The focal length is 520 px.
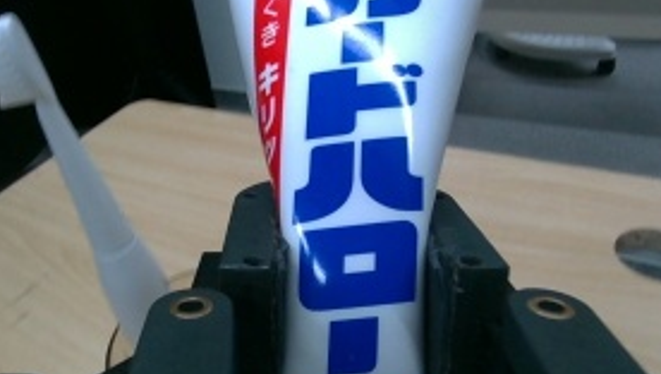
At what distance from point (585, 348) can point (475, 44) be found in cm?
202.4

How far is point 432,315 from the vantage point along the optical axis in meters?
0.082

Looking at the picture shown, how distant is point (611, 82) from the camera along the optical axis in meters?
1.621

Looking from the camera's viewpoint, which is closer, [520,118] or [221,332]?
[221,332]

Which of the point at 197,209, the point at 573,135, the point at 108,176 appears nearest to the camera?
the point at 197,209

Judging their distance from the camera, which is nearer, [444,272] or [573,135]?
[444,272]

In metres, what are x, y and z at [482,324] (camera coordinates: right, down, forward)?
(0.022, 0.020, 0.076)

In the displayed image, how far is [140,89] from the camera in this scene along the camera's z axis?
1472mm

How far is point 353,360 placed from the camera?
0.268ft

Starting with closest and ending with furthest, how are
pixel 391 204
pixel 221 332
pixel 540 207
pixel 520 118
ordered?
1. pixel 221 332
2. pixel 391 204
3. pixel 540 207
4. pixel 520 118

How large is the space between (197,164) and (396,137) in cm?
43.1

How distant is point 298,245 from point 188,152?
1.491 feet

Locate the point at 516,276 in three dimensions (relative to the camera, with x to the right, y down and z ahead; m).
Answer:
(0.119, 0.058, 0.343)

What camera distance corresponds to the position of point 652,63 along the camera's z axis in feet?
5.533

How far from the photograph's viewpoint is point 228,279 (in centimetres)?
7.4

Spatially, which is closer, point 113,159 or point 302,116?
point 302,116

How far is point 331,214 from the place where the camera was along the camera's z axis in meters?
0.085

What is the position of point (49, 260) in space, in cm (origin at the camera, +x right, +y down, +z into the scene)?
(-22.8, 5.9, 40.5)

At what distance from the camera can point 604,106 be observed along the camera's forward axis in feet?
5.002

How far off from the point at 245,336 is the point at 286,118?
36 millimetres

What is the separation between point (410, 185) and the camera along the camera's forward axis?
8.6cm

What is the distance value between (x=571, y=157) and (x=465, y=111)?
0.345 meters
